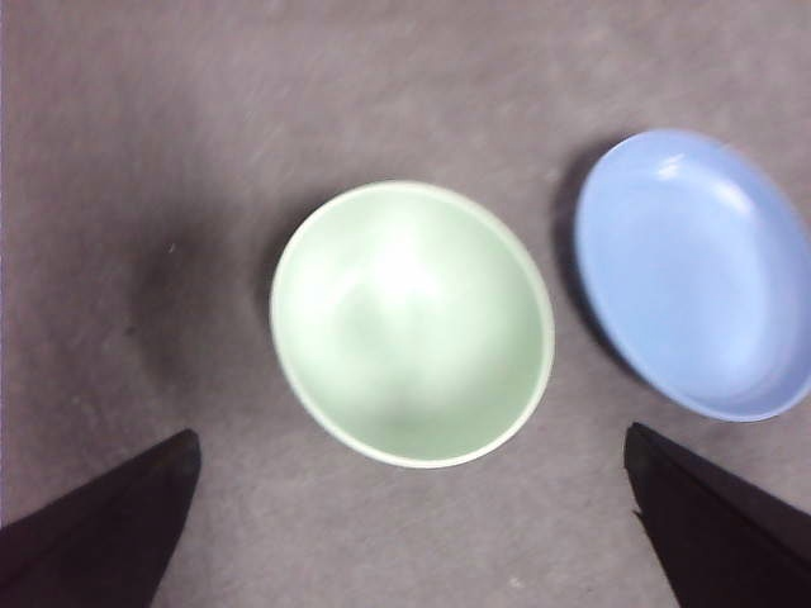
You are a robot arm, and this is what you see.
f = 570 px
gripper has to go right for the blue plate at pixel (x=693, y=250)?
yes
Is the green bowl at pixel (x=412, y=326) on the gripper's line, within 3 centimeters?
no
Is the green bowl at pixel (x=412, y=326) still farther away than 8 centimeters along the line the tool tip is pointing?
yes
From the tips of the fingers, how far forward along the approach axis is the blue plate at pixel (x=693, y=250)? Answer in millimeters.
It's 286 millimeters.
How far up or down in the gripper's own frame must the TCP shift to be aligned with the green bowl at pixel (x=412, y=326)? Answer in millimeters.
Move 50 millimeters down.
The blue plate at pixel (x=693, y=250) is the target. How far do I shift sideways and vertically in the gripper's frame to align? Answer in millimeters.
Go 193 millimeters right and 34 millimeters down.
